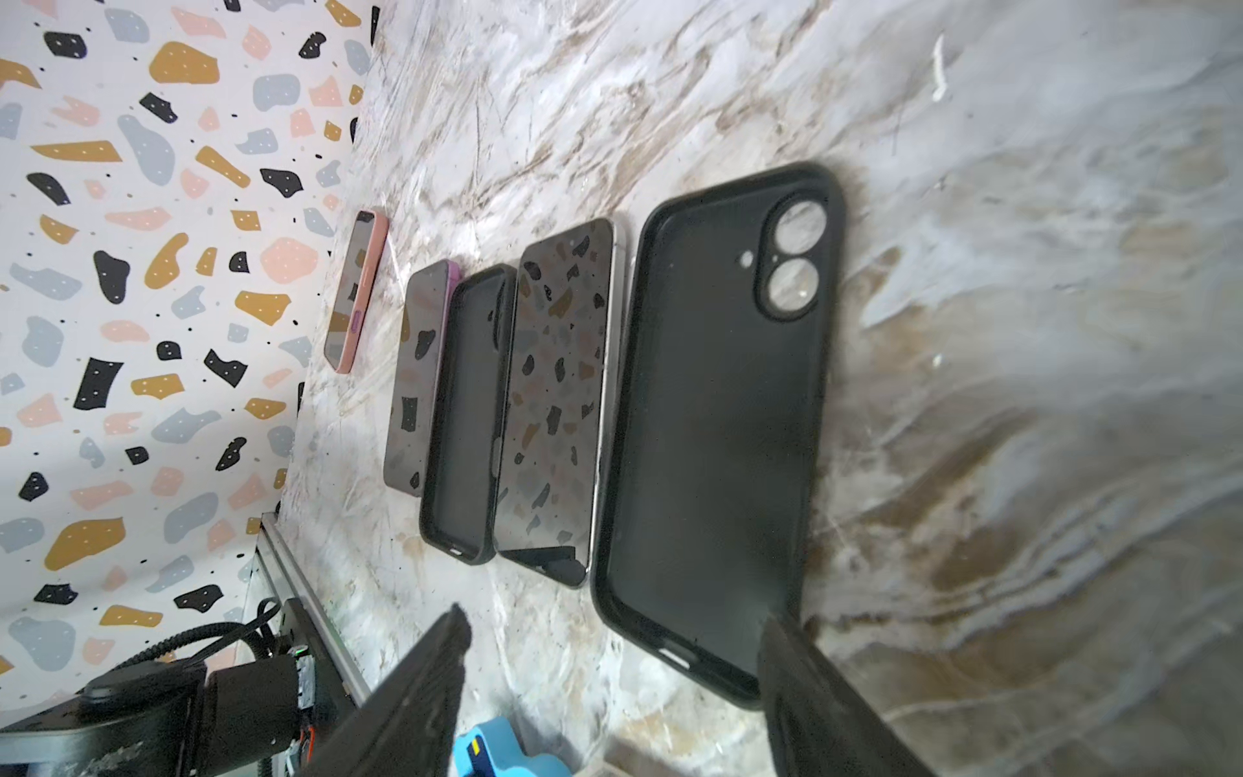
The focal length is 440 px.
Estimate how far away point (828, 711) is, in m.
0.066
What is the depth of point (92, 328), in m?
0.463
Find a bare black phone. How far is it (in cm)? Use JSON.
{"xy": [559, 403], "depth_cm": 19.8}
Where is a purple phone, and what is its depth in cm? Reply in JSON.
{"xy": [419, 376], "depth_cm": 29.4}
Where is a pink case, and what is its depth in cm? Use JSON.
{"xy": [355, 289], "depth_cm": 41.6}
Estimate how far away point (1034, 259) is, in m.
0.101
